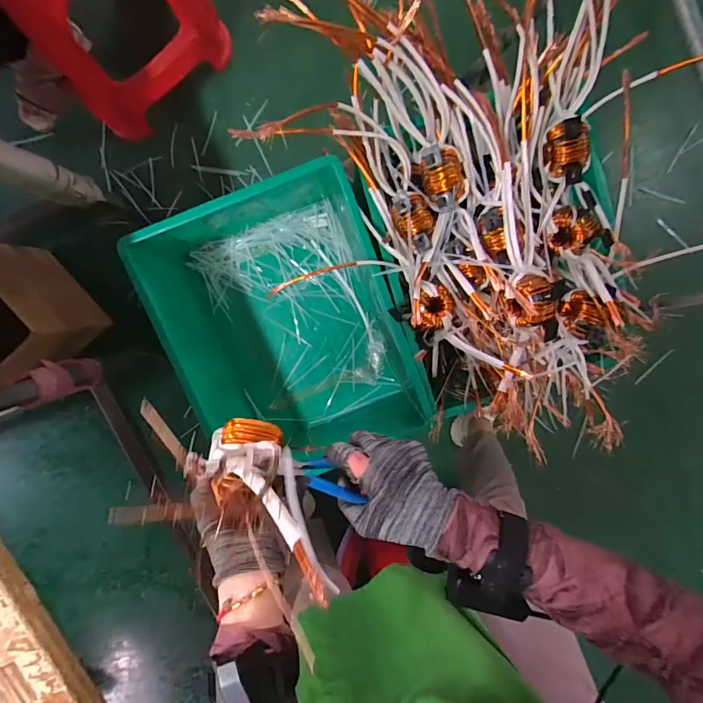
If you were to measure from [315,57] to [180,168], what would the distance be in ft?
1.381

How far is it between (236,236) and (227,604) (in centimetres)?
74.7

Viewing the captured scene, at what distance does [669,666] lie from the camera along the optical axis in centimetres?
28.7

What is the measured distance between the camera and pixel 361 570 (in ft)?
3.266

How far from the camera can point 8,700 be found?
425 mm

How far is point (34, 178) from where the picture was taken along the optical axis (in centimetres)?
70.6

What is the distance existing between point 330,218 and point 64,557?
1162 millimetres

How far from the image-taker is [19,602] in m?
0.412

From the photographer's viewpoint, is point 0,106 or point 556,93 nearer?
point 556,93

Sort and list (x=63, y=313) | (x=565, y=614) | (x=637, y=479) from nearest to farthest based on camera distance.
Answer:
(x=565, y=614)
(x=63, y=313)
(x=637, y=479)

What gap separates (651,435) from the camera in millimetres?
1315

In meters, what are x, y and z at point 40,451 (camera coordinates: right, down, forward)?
(-0.846, 0.272, 1.089)

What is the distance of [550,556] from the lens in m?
0.334

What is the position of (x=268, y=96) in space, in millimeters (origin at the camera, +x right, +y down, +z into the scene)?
(-203, -624, 983)

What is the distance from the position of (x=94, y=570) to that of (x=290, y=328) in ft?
3.020

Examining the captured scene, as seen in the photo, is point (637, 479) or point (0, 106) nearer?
point (0, 106)

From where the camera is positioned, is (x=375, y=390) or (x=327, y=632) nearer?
(x=327, y=632)

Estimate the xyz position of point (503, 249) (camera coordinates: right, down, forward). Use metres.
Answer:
(0.251, -0.168, 0.661)

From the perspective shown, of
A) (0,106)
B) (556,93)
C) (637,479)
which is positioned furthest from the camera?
(637,479)

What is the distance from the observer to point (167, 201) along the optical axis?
102.8 centimetres

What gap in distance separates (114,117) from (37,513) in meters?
1.032

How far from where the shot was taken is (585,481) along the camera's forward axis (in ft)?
4.844

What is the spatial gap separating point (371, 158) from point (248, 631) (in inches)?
26.40
